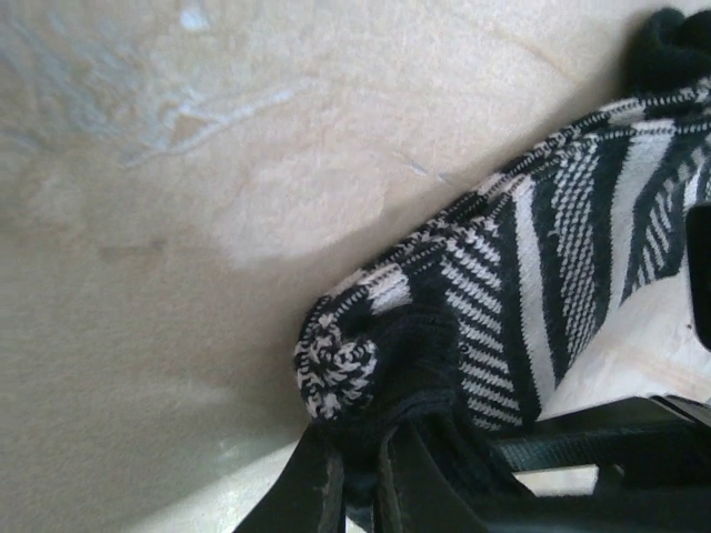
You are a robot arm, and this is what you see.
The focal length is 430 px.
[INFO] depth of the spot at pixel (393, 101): 82 mm
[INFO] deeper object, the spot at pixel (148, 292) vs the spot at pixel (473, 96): The spot at pixel (473, 96)
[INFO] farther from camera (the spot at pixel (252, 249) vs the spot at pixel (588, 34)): The spot at pixel (588, 34)
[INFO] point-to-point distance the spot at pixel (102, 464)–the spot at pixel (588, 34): 142 mm
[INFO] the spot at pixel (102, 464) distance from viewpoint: 72 mm
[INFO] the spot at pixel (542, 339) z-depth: 125 mm
